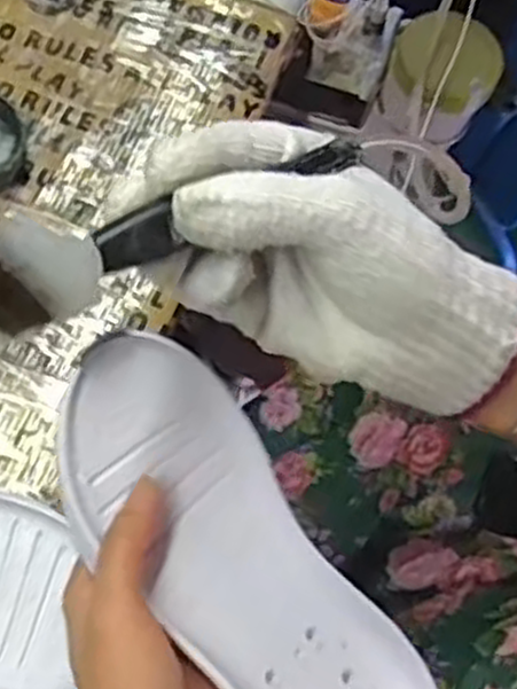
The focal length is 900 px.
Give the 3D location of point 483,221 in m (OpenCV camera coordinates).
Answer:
(0.315, -0.174, 1.290)

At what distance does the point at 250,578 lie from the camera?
400 mm

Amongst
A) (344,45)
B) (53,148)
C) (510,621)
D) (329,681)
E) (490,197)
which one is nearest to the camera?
(329,681)

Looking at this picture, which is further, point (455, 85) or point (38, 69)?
point (455, 85)

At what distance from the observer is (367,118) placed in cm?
67.5

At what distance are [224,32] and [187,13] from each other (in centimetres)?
2.9

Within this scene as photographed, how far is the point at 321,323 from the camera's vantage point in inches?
13.44

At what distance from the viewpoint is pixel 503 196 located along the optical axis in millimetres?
1258

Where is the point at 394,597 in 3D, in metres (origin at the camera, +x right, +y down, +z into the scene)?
(0.085, 0.158, 0.585)

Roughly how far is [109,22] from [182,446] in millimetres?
307

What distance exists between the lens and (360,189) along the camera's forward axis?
31.8cm

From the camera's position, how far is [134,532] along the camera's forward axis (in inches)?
14.29

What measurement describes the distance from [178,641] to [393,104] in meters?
0.447

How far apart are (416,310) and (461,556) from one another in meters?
0.292

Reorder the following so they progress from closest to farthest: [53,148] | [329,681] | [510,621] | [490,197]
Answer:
[329,681] → [510,621] → [53,148] → [490,197]

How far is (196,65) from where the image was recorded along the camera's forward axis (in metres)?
0.562

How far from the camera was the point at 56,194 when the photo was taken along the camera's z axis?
0.518 m

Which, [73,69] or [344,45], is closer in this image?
[73,69]

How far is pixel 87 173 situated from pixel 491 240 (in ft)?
2.900

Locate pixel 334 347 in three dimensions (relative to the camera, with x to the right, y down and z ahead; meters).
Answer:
(0.028, 0.001, 0.345)

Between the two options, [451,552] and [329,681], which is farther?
[451,552]

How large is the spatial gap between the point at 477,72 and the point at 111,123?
26.5cm

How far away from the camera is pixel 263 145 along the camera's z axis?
13.15 inches
